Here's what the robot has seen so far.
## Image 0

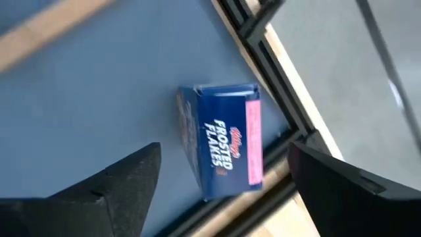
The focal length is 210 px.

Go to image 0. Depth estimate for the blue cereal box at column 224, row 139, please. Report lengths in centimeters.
Around 13.3 cm.
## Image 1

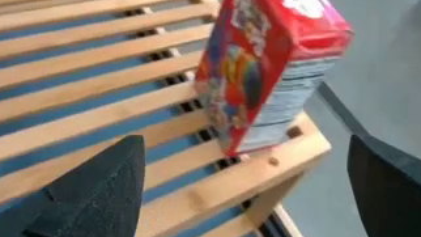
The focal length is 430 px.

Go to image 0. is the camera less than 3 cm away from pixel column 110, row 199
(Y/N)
N.
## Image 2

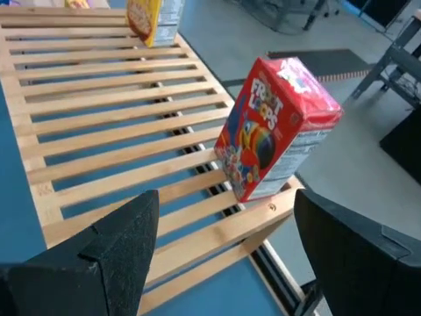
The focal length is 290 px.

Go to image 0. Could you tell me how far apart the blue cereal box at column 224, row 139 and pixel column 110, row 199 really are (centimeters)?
Around 8.2 cm.
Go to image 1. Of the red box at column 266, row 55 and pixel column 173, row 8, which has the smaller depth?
The red box at column 266, row 55.
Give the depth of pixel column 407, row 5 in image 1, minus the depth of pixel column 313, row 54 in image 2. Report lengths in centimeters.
-53.7 cm.
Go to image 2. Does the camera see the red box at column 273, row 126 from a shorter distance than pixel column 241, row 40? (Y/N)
Y.
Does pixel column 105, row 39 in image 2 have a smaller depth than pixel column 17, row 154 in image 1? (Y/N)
N.
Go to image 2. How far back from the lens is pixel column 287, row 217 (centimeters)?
Around 33.9 cm.
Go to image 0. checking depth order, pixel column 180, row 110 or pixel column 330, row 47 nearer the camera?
Pixel column 180, row 110.
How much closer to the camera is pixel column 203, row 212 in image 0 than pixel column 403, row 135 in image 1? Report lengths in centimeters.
155.7 cm.
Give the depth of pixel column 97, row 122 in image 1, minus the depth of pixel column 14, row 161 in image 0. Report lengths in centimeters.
8.4 cm.
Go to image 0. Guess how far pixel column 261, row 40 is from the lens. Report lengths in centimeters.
Around 24.0 cm.
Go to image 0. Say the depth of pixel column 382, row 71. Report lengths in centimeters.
Around 103.7 cm.
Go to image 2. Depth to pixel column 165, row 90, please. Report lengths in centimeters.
Around 35.8 cm.
